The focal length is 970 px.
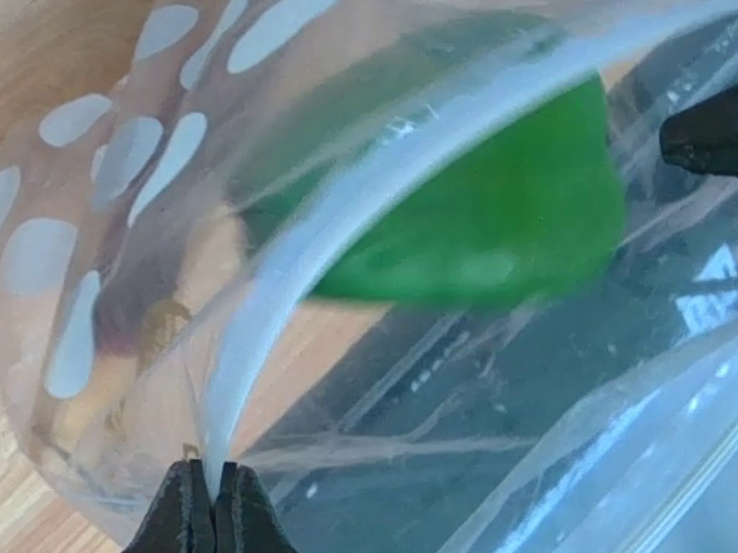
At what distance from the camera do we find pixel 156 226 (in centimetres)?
18.2

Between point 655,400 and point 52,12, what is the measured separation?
0.811 ft

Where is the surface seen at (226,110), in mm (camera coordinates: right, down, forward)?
(-29, -33, 193)

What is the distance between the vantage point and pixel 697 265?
217mm

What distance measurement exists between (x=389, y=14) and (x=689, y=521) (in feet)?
1.692

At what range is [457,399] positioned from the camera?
47.7 centimetres

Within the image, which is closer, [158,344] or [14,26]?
[158,344]

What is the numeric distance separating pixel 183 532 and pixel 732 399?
0.132 metres

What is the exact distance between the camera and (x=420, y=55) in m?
0.179

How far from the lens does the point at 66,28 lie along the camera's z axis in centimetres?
34.2

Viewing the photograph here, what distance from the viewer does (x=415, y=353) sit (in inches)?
18.75

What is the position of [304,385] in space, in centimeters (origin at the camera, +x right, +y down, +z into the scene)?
(-3.0, 5.0, 43.5)

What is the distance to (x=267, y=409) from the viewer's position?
425 millimetres

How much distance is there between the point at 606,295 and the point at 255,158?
3.58 inches

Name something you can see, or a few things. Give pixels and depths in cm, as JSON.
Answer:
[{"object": "whitish zipper strip", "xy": [265, 327], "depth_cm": 13.2}]

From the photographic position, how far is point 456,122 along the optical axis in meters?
0.151

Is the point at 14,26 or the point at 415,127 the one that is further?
the point at 14,26
